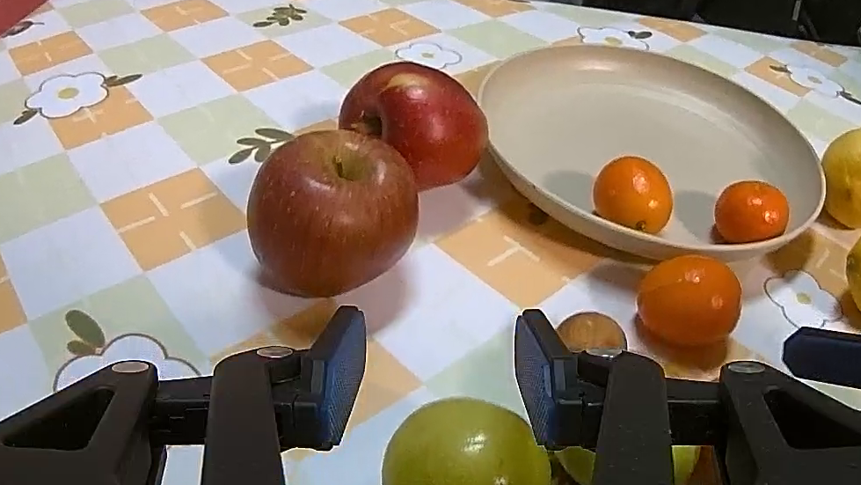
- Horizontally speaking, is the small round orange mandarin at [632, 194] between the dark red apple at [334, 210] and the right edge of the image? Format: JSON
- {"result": "yes"}
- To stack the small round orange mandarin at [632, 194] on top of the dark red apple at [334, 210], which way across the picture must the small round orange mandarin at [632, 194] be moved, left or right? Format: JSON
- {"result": "left"}
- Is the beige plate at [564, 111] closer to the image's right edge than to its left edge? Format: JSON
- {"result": "yes"}
